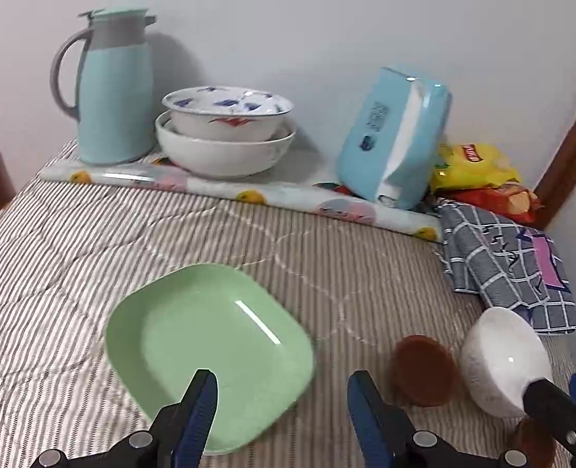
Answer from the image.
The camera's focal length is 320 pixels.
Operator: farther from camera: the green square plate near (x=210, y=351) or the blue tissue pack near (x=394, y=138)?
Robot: blue tissue pack
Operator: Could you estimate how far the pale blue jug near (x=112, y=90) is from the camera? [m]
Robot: 0.364
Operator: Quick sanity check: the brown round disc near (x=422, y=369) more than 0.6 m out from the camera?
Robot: no
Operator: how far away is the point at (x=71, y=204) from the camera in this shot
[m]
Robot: 0.359
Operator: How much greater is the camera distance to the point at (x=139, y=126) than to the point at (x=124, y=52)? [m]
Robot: 0.083
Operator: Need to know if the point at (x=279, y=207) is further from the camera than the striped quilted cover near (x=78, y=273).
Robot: yes
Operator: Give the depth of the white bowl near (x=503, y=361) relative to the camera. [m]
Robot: 0.279
